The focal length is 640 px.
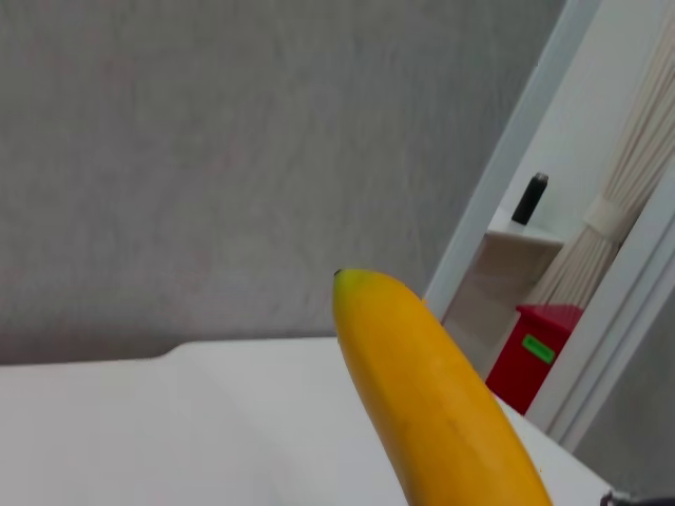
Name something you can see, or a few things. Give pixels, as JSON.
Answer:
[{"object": "white shelf", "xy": [517, 240]}, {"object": "green label", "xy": [538, 348]}]

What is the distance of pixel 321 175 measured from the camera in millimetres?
601

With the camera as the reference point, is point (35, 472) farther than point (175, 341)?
No

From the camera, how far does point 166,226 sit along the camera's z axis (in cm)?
52.9

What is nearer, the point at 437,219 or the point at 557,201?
the point at 437,219

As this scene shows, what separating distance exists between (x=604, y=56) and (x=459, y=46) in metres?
1.60

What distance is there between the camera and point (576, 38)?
722 millimetres

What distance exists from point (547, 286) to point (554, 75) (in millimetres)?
1458

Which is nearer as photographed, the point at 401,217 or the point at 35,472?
the point at 35,472

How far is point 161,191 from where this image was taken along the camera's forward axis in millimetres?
508

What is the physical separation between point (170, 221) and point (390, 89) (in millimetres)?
234

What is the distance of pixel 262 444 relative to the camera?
520 millimetres

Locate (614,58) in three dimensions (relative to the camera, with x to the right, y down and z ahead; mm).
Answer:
(857, -597, 1960)

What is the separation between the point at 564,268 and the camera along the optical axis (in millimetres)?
2038

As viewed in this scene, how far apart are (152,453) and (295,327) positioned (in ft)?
0.88

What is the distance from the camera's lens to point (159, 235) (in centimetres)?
53.0

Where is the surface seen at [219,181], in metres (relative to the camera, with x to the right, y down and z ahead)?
(-0.092, -0.062, 0.536)

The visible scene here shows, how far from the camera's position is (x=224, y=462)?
48.3 cm
